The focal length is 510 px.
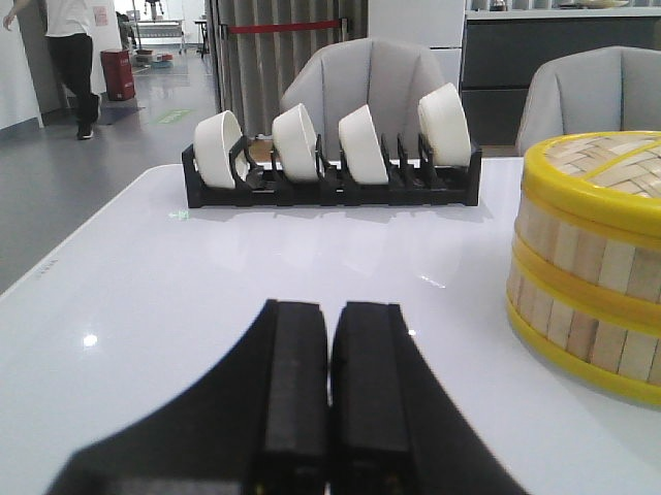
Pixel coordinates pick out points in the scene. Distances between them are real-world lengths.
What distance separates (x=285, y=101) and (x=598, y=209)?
1236 mm

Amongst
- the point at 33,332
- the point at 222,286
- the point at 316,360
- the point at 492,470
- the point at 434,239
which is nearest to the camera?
the point at 492,470

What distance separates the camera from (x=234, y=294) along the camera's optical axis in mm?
498

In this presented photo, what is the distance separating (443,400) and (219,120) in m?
0.670

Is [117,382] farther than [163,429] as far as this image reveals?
Yes

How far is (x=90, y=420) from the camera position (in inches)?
13.70

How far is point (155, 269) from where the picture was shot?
1.800 feet

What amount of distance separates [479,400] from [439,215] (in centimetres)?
34.8

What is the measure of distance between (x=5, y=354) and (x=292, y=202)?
1.264 feet

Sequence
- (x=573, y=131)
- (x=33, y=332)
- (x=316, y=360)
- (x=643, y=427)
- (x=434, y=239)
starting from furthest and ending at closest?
(x=573, y=131)
(x=434, y=239)
(x=33, y=332)
(x=643, y=427)
(x=316, y=360)

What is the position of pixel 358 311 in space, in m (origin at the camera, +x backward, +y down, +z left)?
(-0.109, 0.019, -0.006)

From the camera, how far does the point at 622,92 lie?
3.431ft

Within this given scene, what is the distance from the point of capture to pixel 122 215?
0.698m

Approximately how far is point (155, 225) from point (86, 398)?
0.324 m

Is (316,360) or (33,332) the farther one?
(33,332)

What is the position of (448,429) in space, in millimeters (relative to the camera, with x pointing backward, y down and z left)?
(-77, 31, -18)

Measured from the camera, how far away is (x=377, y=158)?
26.80 inches

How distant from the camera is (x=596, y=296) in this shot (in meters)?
0.347

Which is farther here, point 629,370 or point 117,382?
point 117,382

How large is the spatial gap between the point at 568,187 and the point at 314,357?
1.014 feet

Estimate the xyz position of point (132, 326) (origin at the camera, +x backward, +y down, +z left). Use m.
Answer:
(-0.451, 0.090, 0.176)

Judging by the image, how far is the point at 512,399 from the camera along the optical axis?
35.8cm

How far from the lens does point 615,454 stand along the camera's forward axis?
312mm
